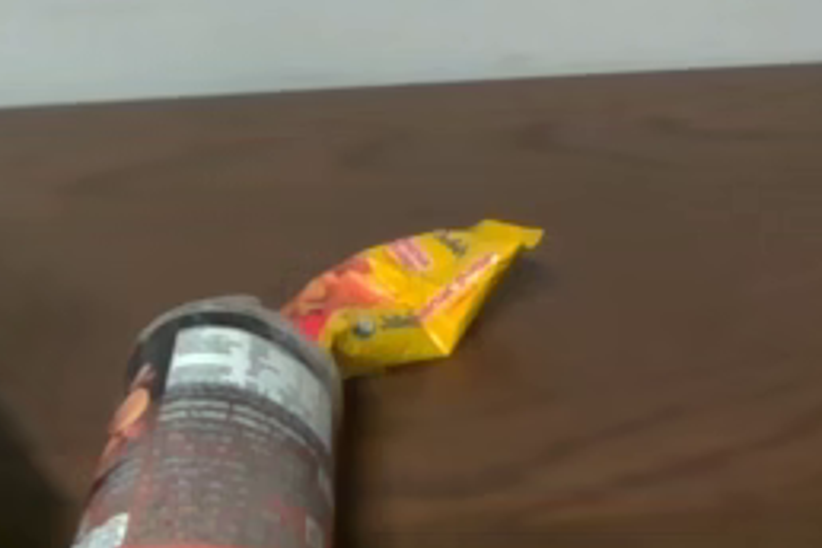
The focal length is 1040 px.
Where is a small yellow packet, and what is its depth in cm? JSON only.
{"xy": [390, 307], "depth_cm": 37.5}
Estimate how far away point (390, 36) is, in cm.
59.1
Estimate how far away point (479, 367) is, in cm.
38.6
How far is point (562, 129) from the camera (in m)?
0.56
